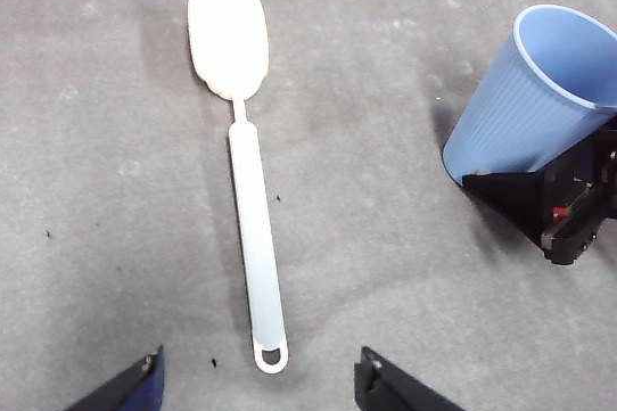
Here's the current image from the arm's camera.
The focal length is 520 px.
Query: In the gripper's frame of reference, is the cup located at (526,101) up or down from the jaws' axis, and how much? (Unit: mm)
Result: The TCP, moving up or down in gripper coordinates to center on the cup located at (526,101), needs to go 53 millimeters up.
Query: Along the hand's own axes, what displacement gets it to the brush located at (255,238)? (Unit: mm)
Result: It's 4 millimeters to the left, 24 millimeters down and 182 millimeters forward.
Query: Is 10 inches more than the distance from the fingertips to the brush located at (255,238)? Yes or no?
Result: yes
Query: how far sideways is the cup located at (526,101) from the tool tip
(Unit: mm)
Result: 151 millimeters to the right, roughly.
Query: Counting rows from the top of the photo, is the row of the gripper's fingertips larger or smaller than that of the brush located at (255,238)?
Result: The row number is larger for the gripper's fingertips.
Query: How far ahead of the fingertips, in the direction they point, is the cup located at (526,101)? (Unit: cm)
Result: Approx. 19.4 centimeters.
